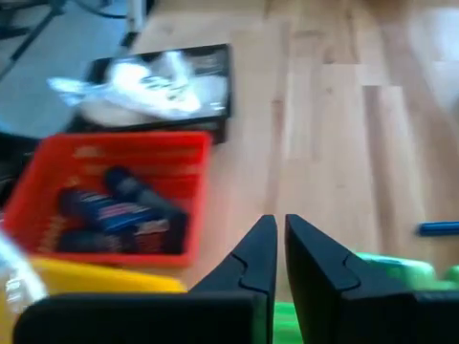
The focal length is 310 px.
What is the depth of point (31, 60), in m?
1.80
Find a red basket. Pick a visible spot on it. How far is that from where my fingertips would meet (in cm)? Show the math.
Where the fingertips would meet: at (285, 223), depth ≈ 10.9 cm
Red basket: at (164, 157), depth ≈ 28.4 cm
Forward = object depth - fingertip depth = 28.4 - 10.9 = 17.5 cm
Right of the fingertips ≈ -9.3 cm
Down from the fingertips ≈ -3.1 cm
Straight-line distance = sqrt(forward^2 + right^2 + down^2) = sqrt(17.5^2 + (-9.3)^2 + (-3.1)^2) = 20.1 cm
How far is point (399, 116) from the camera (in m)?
0.33
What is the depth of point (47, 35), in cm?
195.4
